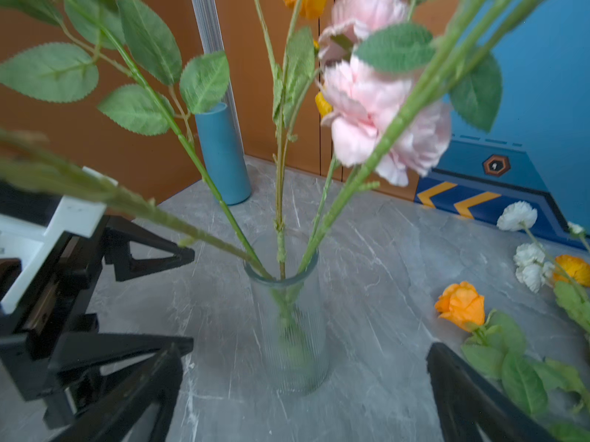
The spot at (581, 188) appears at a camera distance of 0.428 metres.
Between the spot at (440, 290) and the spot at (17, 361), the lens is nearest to the spot at (17, 361).
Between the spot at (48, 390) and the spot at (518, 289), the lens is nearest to the spot at (48, 390).
